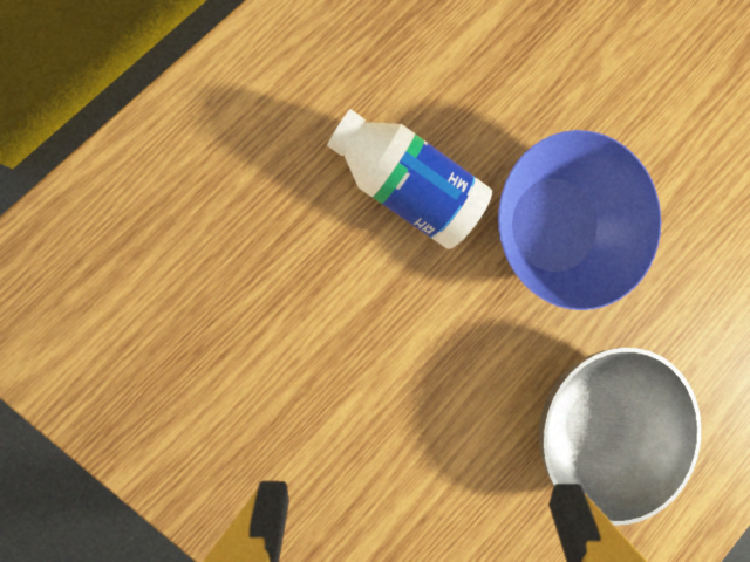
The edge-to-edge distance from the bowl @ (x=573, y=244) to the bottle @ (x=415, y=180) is 8 mm.
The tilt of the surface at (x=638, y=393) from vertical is 56 degrees.
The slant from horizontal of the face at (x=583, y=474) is 33 degrees.
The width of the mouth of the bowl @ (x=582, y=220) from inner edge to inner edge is 132 mm.
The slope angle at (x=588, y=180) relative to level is 48 degrees.
